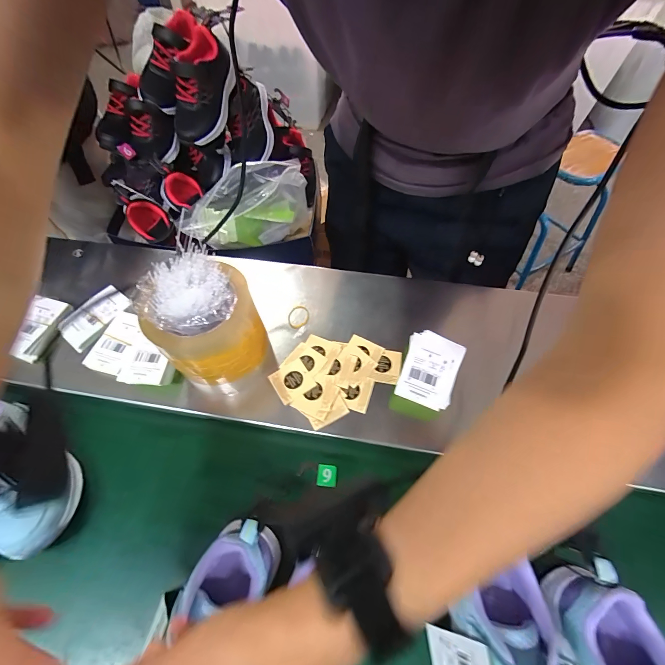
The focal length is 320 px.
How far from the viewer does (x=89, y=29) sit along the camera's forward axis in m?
0.19

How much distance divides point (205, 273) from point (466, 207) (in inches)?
13.14

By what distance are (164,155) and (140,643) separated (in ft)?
2.10

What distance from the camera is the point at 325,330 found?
1.372ft

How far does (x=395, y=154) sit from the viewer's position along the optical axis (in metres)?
0.40

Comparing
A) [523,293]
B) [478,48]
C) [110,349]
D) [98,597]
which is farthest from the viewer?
[523,293]

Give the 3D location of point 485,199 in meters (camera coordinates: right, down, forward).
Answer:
(0.195, -0.170, 0.406)

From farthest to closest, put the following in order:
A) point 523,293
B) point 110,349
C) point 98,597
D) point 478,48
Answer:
1. point 523,293
2. point 110,349
3. point 98,597
4. point 478,48

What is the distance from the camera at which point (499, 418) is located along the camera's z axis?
16.9 centimetres

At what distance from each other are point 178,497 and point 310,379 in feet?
0.63

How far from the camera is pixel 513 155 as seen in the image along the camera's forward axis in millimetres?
373

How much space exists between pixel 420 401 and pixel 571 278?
137.3cm

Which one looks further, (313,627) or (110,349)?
(110,349)

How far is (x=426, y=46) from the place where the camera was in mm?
173

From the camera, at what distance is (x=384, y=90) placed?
21.5cm

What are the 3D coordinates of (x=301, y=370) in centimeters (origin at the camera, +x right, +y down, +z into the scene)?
(-3.8, 4.6, 38.7)

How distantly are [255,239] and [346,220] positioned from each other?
0.520 ft

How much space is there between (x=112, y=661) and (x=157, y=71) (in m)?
0.72

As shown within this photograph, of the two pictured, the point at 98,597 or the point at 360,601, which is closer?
the point at 360,601

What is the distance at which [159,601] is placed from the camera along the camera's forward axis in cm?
30.0

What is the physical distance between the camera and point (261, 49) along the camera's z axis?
1.64 metres

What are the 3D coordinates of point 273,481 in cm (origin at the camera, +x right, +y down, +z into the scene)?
(-6.4, 16.3, 34.8)

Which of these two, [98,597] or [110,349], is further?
[110,349]
